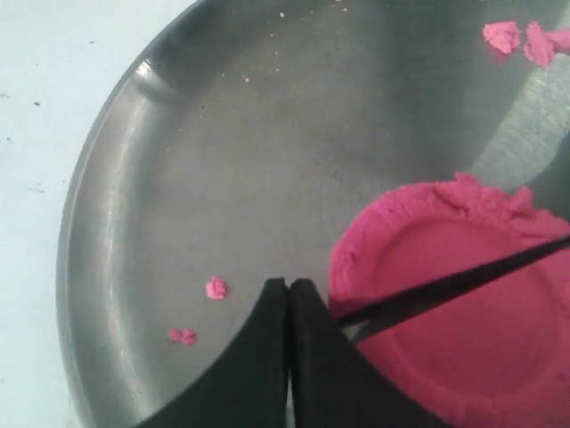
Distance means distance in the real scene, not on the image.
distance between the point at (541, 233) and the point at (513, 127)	2.4 inches
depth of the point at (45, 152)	7.3 inches
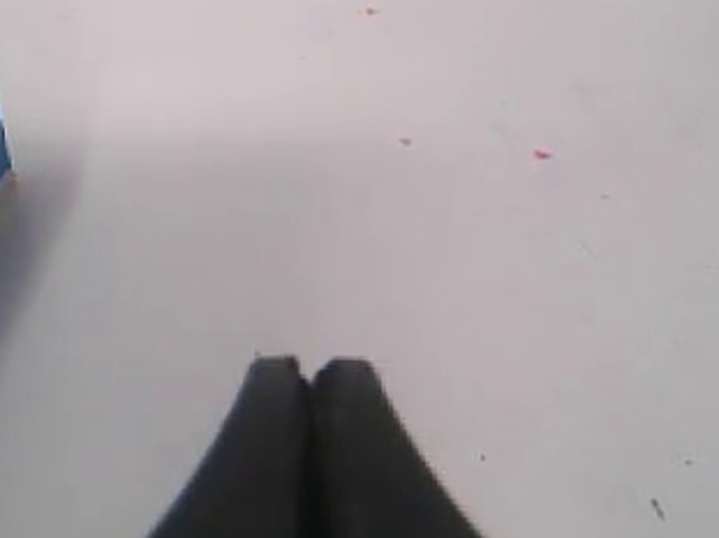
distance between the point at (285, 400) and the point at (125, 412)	12.3 inches
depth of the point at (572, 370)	16.3 inches
